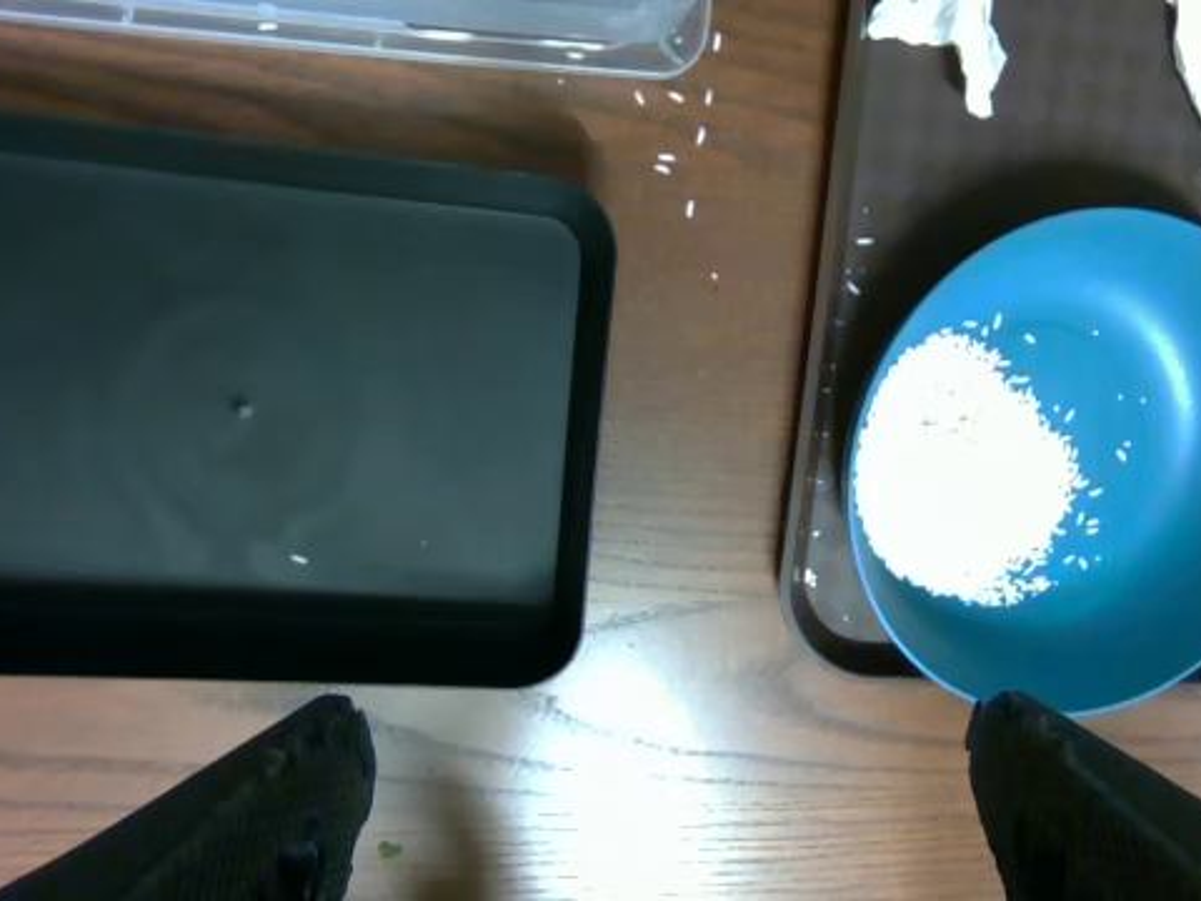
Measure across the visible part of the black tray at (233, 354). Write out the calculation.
True size ≈ 18.7 cm
Edge pixels: (223, 676), (236, 145)
Size in pixels = sqrt((236 - 223)^2 + (676 - 145)^2) = 531 px
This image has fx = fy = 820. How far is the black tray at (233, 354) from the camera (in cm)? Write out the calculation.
Distance = focal length * true size / size in pixels = 820 * 18.7 / 531 = 28.9 cm
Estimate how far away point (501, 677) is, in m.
0.309
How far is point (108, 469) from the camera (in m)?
0.299
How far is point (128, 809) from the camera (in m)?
0.325
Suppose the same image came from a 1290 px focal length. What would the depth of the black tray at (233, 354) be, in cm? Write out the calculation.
Distance = focal length * true size / size in pixels = 1290 * 18.7 / 531 = 45.4 cm
